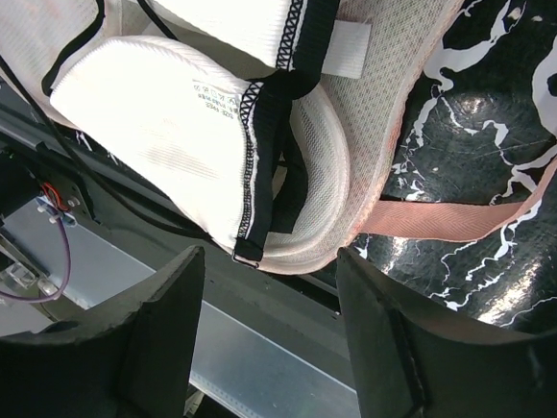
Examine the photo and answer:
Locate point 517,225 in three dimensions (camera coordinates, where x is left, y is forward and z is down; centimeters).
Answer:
(-11.7, 18.5, 0.8)

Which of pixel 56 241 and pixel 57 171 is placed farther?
pixel 56 241

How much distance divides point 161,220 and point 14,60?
18.8 cm

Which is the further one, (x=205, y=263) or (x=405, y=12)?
(x=205, y=263)

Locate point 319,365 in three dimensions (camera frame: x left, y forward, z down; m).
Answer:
(-0.043, 0.401, 0.166)

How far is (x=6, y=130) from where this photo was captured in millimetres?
434

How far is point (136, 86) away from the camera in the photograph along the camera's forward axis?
0.623 ft

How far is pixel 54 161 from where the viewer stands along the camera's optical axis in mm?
412

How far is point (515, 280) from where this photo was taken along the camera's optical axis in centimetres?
20.6

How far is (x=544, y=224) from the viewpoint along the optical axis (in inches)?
6.96

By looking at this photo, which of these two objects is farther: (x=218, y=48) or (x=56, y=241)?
(x=56, y=241)

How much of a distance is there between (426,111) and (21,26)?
30.5 centimetres

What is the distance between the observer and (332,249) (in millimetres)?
211

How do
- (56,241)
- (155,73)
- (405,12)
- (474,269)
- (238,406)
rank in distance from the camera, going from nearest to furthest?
(405,12) < (155,73) < (474,269) < (56,241) < (238,406)

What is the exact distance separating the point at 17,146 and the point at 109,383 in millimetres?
472

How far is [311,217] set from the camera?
20.8cm

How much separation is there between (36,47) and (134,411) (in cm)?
31.9

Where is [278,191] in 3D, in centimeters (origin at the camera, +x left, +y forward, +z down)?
(0.0, 21.7, -1.0)

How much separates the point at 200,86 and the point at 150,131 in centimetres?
7.2

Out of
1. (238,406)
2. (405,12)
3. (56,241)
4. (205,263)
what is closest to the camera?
(405,12)

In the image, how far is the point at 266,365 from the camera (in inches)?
19.10

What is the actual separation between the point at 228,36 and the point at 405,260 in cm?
16.9

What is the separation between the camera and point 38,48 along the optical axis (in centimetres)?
29.0
